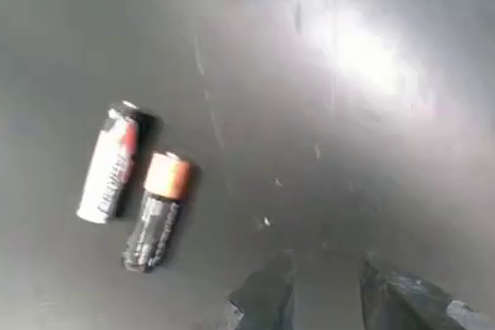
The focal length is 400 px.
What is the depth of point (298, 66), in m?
0.157
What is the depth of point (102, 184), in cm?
16.3
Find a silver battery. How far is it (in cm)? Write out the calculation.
Location: (109, 161)
Opposite edges: (92, 222), (129, 112)
Apparent size = √((129 - 92)² + (222 - 112)²) = 116 px
Physical size ≈ 4.8 cm
Distance = focal length × physical size / apparent size = 400 × 4.8 / 116 = 16.6 cm
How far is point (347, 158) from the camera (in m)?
0.156
